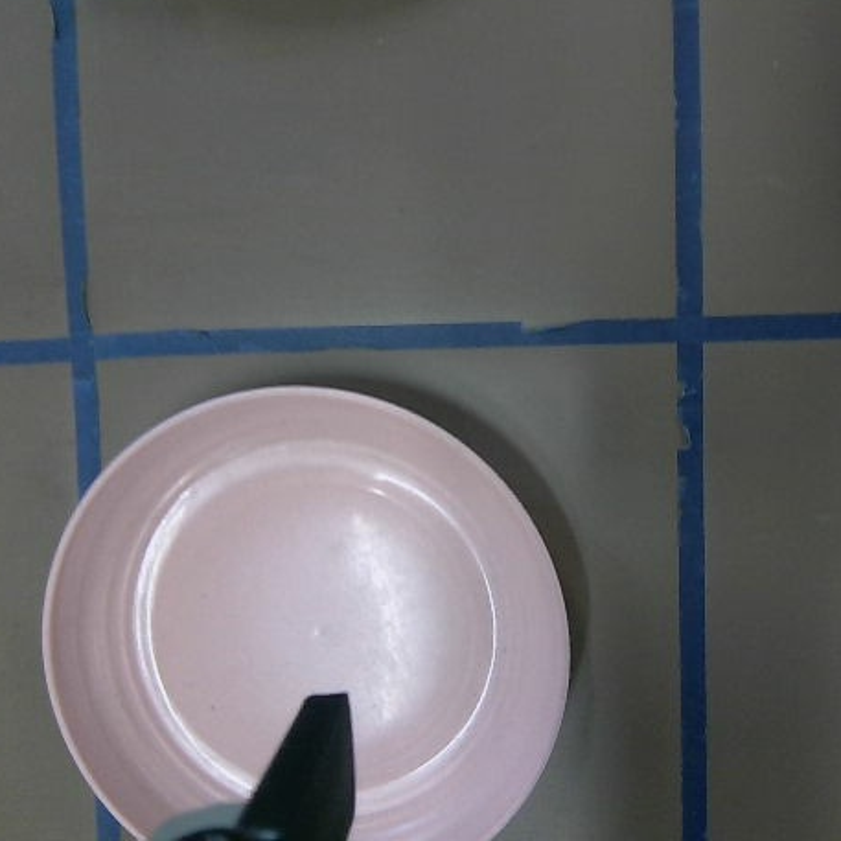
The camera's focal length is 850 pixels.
Can you see if the pink plate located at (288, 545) is left of the fingertips? Return a boolean.
true
What depth would a depth sensor at the camera report for the pink plate? Round it. Reply in plain English.
The pink plate sits about 34 cm away.
